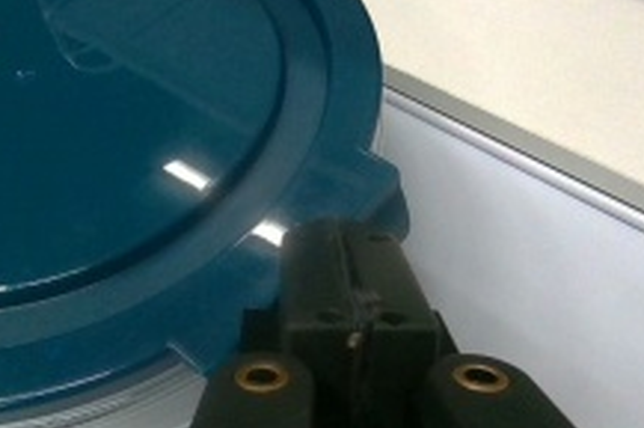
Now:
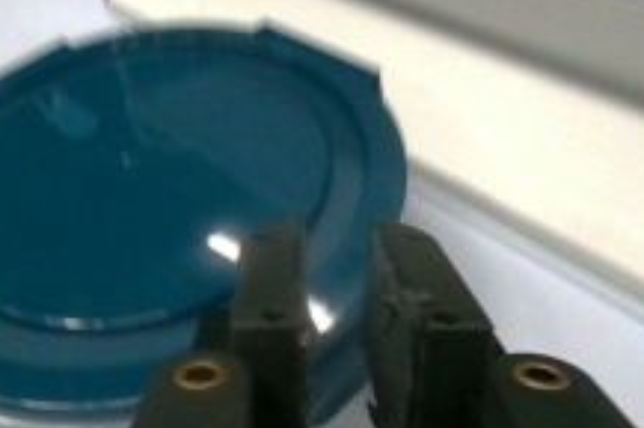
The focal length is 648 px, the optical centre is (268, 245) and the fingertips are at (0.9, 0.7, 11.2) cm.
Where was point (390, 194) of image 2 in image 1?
[359, 106]
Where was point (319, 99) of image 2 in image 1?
out of view
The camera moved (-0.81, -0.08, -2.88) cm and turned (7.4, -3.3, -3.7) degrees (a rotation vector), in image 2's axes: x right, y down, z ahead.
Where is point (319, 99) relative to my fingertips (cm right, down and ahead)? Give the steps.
Match in image 1: out of view, so can't triangulate
Estimated depth ≈ 19.0 cm
Right of the camera = (x - centre x) · depth / focal length = (319 - 268) · 19.0 / 648 = 1.5 cm
Down from the camera = (y - centre y) · depth / focal length = (99 - 245) · 19.0 / 648 = -4.3 cm
Offset = (right, down, depth) - fingertips = (1.5, -4.3, 19.0) - (0.9, 0.7, 11.2) = (0.6, -5.0, 7.8) cm
Between the fingers? no
